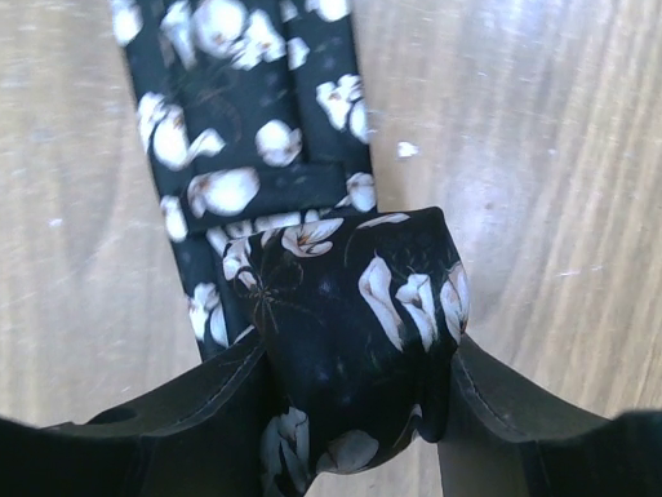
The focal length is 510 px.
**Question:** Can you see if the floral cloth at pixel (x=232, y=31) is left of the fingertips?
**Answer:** yes

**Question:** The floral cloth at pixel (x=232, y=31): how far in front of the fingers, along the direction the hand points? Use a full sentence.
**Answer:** The floral cloth at pixel (x=232, y=31) lies ahead of the gripper tips, along the gripper axis, by 5 cm.

